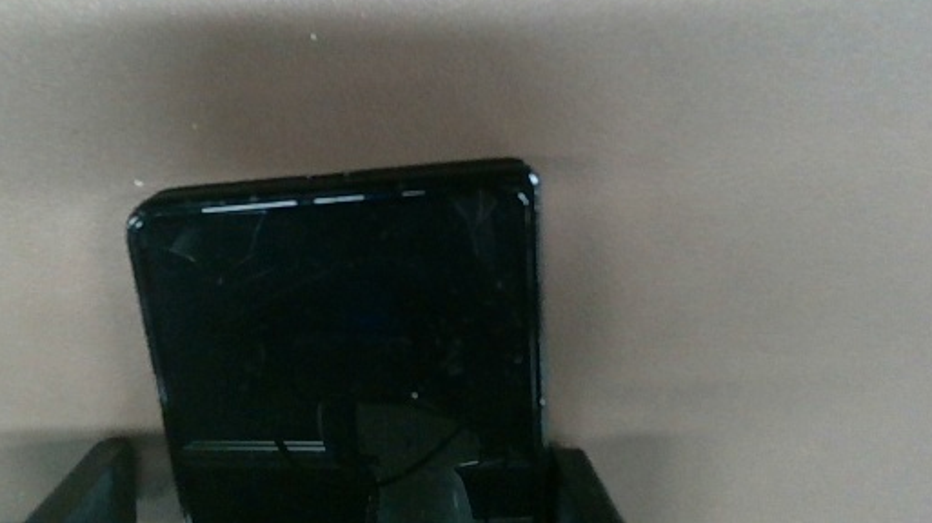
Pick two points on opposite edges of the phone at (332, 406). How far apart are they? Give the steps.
True size ≈ 7.1 cm
Edges: (162, 412), (542, 399)
Size in the image = √((542 - 162)² + (412 - 399)²) = 380 px
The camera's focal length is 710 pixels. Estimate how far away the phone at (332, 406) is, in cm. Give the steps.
Depth = focal length · true size / size in the image = 710 · 7.1 / 380 = 13.3 cm
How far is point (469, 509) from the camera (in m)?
0.134
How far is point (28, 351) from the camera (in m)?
0.135
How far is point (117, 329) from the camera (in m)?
0.134
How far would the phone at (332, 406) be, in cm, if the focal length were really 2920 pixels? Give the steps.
Depth = focal length · true size / size in the image = 2920 · 7.1 / 380 = 54.6 cm
